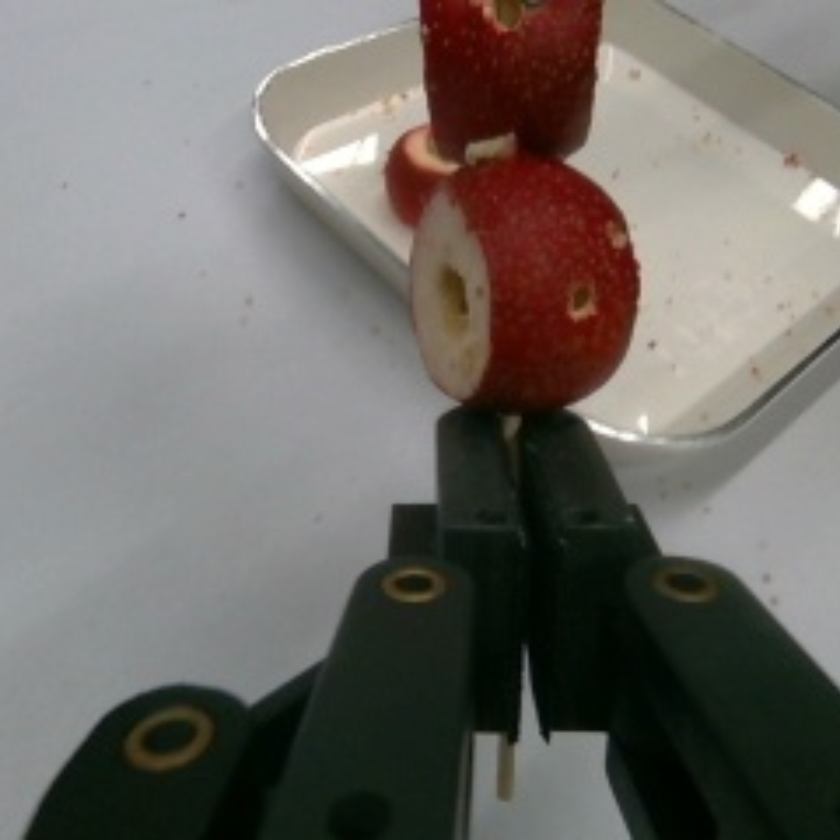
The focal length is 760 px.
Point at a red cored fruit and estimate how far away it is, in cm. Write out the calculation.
Pixel: (523, 246)
Edge pixels: (525, 159), (525, 411)
Size in pixels = 411 - 159 = 252 px
Physical size ≈ 2.6 cm
Distance = focal length × physical size / size in pixels = 760 × 2.6 / 252 = 7.8 cm
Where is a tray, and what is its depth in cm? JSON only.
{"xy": [789, 215], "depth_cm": 21.8}
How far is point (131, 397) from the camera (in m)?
0.161
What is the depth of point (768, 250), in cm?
20.8
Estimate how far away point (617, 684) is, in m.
0.069
